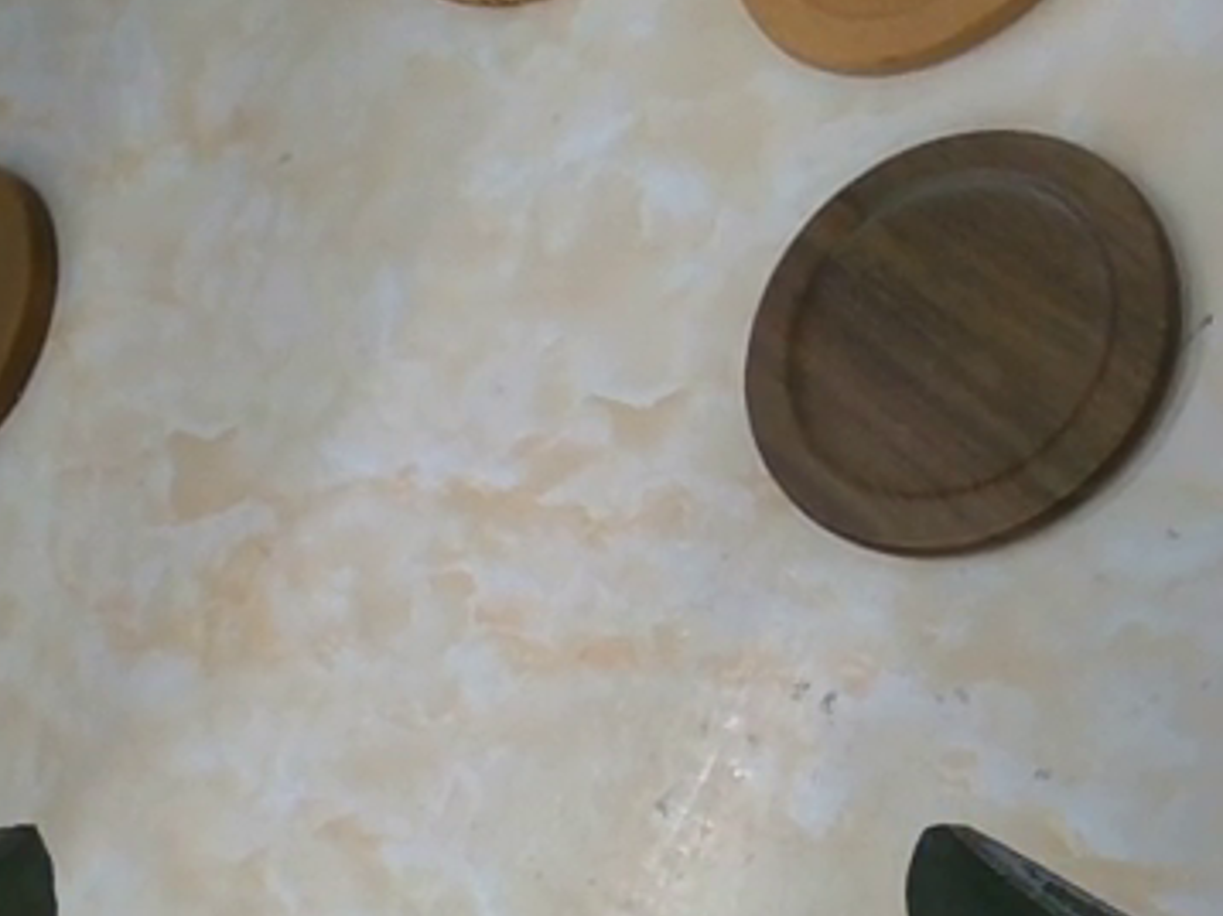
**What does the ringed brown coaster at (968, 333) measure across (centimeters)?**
9 cm

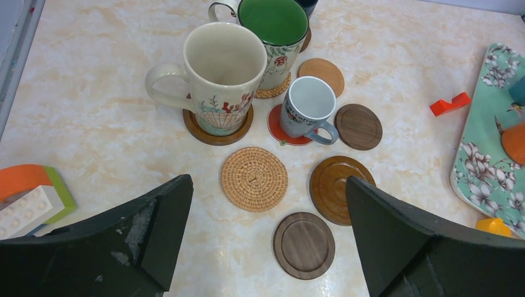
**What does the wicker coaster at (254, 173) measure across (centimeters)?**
10 cm

